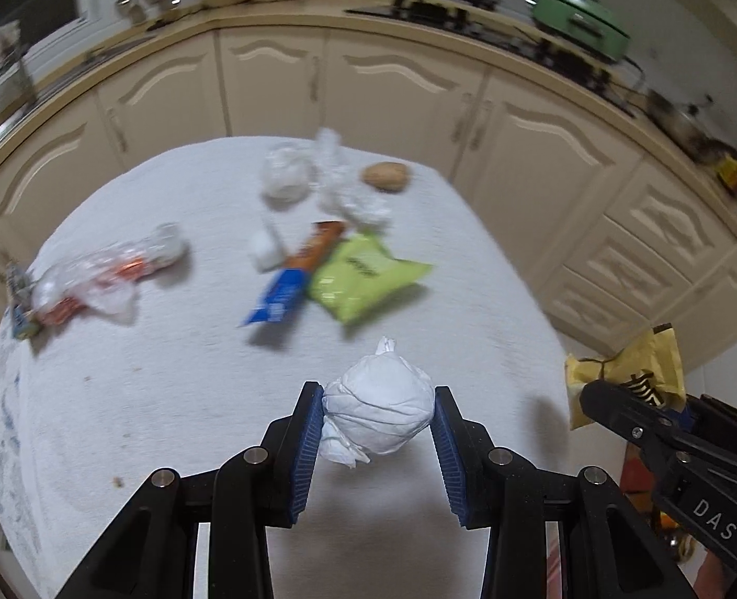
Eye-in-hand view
**Question:** Depth comparison between pixel <286, 91> and pixel <466, 512>: which is farther?
**Answer:** My answer is pixel <286, 91>.

**Question:** Is the gap between the camera and pixel <564, 57> smaller than 400 millimeters?
**Answer:** no

**Question:** Based on this photo, what's the distance between pixel <325, 316> and pixel <564, 57>? Measure in mm.
**Answer:** Best guess: 969 millimeters.

**Question:** Depth-wise, which is further back, pixel <229, 253> or pixel <118, 346>?
**Answer:** Pixel <229, 253> is further away.

**Question:** I need the actual distance from pixel <229, 253> to pixel <466, 512>, not the on-screen one. Measure in mm.
**Answer:** Somewhere around 245 millimeters.

